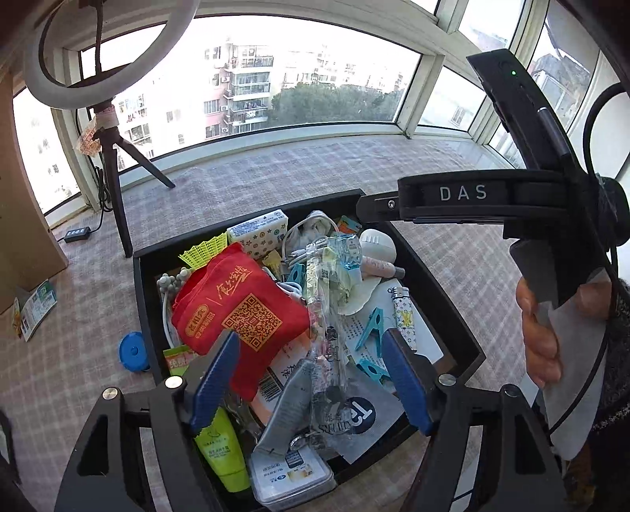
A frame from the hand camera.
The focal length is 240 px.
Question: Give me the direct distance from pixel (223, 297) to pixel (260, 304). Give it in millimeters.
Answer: 31 mm

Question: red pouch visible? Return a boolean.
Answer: True

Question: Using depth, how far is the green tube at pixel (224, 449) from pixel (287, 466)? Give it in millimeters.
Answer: 57 mm

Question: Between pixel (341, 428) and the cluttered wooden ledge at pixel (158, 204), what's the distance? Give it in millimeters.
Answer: Not in view

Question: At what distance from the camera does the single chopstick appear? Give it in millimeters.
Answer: Not in this picture

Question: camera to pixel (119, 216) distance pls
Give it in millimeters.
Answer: 253 mm

